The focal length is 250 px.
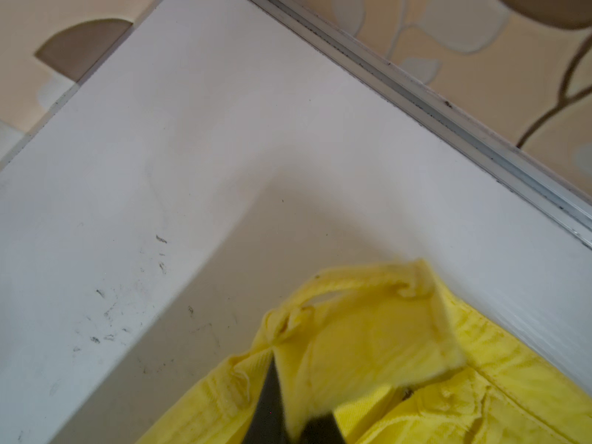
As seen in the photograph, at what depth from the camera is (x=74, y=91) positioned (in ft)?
0.889

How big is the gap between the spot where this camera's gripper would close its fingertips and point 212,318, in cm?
13.1

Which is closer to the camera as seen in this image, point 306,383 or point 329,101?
point 306,383

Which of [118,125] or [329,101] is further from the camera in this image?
[118,125]

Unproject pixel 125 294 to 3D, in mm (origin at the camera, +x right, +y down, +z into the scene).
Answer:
(-150, 60, 219)

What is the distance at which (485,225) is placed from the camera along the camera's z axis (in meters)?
0.191

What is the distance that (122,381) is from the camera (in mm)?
206

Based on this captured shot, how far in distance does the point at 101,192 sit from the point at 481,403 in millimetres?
344

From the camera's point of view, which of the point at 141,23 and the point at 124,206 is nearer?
the point at 124,206

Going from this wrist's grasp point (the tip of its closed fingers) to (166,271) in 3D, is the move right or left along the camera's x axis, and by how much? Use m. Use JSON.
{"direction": "left", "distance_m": 0.111}

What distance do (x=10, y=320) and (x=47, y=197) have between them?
112mm

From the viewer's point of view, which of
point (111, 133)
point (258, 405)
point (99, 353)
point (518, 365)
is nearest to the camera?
point (258, 405)

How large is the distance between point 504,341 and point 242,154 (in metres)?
0.235

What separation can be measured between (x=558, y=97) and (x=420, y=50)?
0.116 meters

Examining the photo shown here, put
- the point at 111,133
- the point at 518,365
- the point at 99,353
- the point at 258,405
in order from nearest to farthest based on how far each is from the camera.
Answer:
the point at 258,405 → the point at 518,365 → the point at 99,353 → the point at 111,133

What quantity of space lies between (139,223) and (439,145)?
27.1cm

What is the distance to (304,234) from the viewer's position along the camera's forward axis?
20.7 cm

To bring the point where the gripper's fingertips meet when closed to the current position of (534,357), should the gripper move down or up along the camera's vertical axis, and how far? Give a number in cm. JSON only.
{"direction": "down", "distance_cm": 3.2}

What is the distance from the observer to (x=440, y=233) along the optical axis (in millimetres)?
194

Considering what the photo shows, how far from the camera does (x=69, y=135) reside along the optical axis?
0.258m

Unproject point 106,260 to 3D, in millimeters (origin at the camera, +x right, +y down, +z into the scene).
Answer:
(-175, 33, 227)

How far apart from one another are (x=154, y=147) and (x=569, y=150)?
0.372 meters

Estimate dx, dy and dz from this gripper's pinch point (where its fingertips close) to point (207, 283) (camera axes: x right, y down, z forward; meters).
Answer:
(-0.073, 0.001, 0.115)

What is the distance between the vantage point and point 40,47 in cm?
24.9

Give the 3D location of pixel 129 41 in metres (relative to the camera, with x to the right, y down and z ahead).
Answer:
(-0.187, -0.189, 0.271)

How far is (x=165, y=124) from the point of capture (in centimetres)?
24.4

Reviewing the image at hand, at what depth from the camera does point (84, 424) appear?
20.4cm
